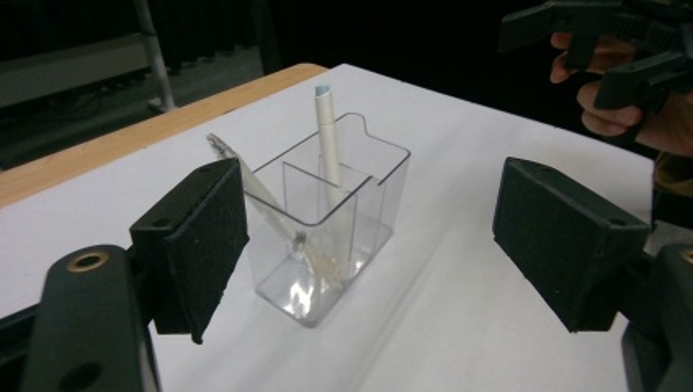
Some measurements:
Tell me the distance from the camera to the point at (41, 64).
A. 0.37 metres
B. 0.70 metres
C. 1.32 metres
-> C
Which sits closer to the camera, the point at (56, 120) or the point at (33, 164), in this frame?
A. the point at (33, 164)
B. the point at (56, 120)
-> A
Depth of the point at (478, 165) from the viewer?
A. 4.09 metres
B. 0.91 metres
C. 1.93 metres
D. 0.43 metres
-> D
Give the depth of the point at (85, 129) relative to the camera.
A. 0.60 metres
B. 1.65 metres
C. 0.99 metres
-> B
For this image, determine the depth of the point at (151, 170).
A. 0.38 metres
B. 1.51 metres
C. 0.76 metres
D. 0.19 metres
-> A
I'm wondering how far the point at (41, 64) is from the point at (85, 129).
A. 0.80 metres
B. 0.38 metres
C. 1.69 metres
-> B
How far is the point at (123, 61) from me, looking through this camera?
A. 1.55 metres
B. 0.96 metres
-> A
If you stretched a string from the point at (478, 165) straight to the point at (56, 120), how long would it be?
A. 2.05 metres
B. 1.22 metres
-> A
